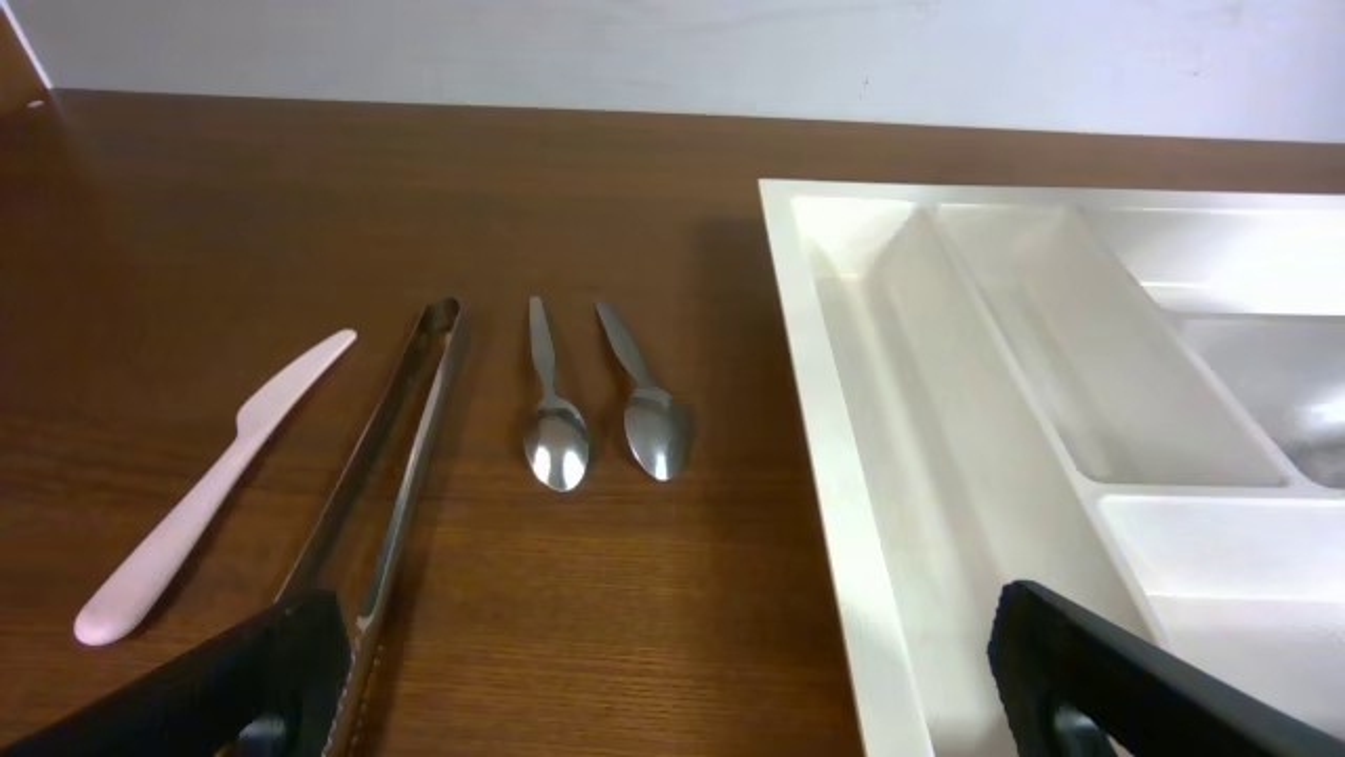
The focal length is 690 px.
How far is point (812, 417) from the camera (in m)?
0.26
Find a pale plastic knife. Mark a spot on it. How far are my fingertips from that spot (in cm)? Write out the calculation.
Where the fingertips would meet: pixel (668, 621), depth ≈ 9.5 cm
Pale plastic knife: pixel (122, 600), depth ≈ 23.9 cm
Ahead = object depth - fingertip depth = 23.9 - 9.5 = 14.4 cm
Right of the fingertips ≈ -19.5 cm
Down from the fingertips ≈ 4.4 cm
Straight-line distance = sqrt(ahead^2 + right^2 + down^2) = sqrt(14.4^2 + (-19.5)^2 + 4.4^2) = 24.6 cm
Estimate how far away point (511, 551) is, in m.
0.27
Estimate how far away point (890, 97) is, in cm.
57.3
